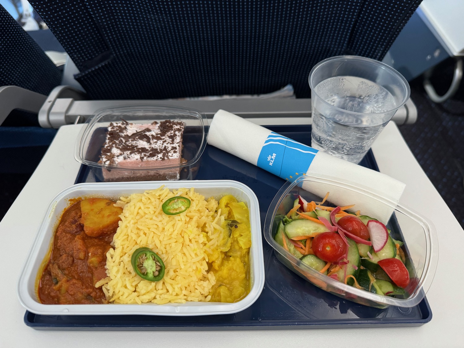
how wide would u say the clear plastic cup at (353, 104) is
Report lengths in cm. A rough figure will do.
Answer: 8 centimeters
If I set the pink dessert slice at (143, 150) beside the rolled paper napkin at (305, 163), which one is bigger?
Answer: the rolled paper napkin
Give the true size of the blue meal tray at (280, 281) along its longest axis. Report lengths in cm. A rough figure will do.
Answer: 28 centimeters
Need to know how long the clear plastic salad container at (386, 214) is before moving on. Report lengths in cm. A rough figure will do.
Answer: 14 centimeters
